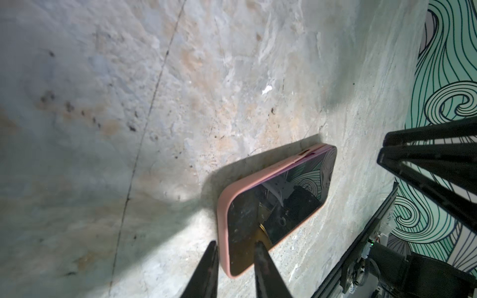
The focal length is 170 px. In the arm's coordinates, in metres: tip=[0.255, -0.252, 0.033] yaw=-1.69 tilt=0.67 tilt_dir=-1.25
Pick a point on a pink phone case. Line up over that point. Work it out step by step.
Pink phone case: at (222, 221)
Going straight down, the gripper lands at: (209, 224)
Gap right in the picture ≈ 0.004 m
Gap up in the picture ≈ 0.006 m
Picture right, in the arm's axes = (cos(yaw), sin(yaw)) = (cos(-1.69), sin(-1.69)) = (-0.119, -0.993)
Picture up, in the arm's axes = (-sin(yaw), cos(yaw)) = (0.993, -0.119)
Move = gap right × picture right + gap up × picture up = 0.004 × (-0.119, -0.993) + 0.006 × (0.993, -0.119) = (0.005, -0.005) m
Target = tip + move = (0.255, -0.252) + (0.005, -0.005) = (0.260, -0.257) m
Distance to move = √(0.005² + (-0.005)²) = 0.007 m
Already lined up (within 0.02 m)? 0.007 < 0.02, so yes
